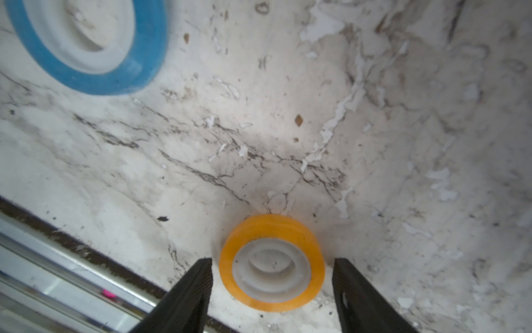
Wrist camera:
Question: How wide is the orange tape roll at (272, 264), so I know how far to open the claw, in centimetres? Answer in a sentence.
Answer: The orange tape roll at (272, 264) is roughly 5.2 cm across.

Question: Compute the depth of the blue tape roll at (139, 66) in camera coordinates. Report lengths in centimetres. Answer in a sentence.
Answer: From the viewpoint of this photo, the blue tape roll at (139, 66) is 6.9 cm away.

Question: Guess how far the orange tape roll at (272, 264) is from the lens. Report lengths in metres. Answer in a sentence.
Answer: The camera is separated from the orange tape roll at (272, 264) by 0.102 m.

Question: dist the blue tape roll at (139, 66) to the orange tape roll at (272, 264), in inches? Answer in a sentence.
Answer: In the real scene, the blue tape roll at (139, 66) and the orange tape roll at (272, 264) are separated by 4.1 in, point to point.

